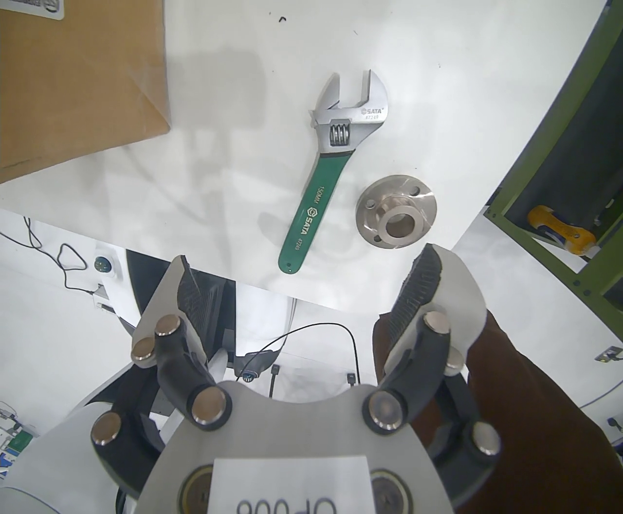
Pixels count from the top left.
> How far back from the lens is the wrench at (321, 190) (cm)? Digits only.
16.5
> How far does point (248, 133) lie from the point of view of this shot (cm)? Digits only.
15.9
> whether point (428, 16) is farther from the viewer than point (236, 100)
no
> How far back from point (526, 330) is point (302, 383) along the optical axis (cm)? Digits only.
45.5
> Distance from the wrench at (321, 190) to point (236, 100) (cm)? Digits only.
8.0
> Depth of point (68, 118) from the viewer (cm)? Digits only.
9.4
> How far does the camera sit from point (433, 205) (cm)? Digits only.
16.0
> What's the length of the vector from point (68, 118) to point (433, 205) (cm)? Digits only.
20.5
